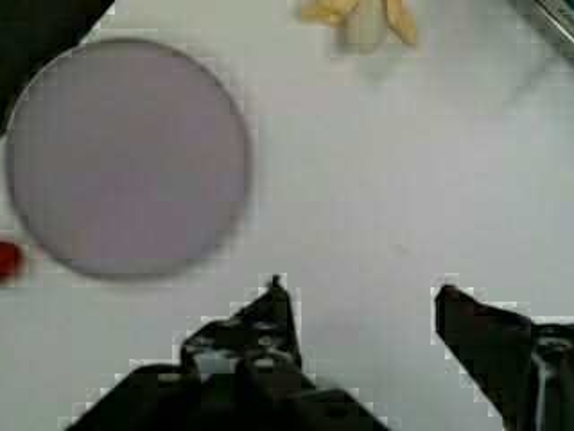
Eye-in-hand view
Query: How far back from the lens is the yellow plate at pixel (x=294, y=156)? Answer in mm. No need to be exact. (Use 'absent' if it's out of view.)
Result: absent
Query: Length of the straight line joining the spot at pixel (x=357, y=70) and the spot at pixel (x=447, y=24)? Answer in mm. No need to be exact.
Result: 94 mm
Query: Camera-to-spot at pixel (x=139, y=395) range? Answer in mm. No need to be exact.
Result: 97 mm
